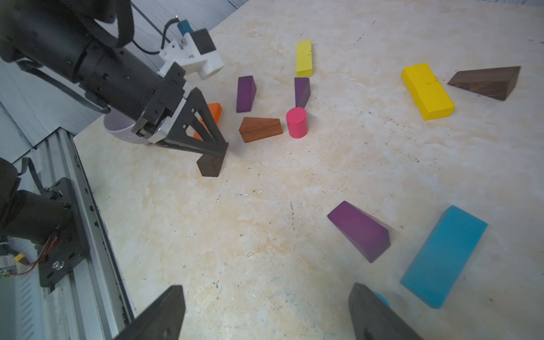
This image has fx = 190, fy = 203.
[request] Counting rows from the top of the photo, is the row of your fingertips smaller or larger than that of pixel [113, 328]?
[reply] Smaller.
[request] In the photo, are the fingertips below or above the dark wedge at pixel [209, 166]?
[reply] Below.
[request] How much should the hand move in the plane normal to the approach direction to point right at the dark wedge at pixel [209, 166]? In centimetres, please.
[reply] Left 9.1 centimetres, down 2.2 centimetres.
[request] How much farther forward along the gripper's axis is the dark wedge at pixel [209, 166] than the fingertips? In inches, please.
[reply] ~7.9 inches.
